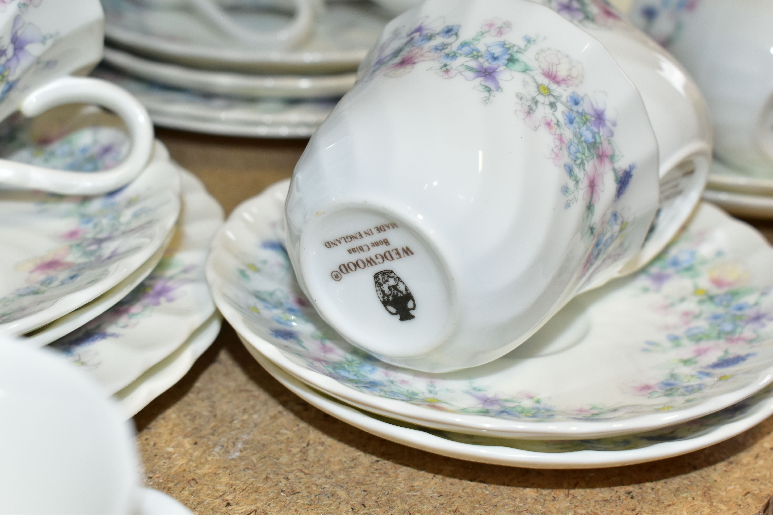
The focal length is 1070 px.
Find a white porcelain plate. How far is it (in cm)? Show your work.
Location: (232, 80)
Opposite edges: (104, 59), (348, 89)
Apparent size = sqrt((348 - 104)**2 + (89 - 59)**2) = 246 px
True size ~ 8.2 cm
Distance from the camera = focal length * true size / apparent size = 1070 * 8.2 / 246 = 35.7 cm
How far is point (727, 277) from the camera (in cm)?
30.3
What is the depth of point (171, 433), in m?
0.263
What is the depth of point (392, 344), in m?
0.249
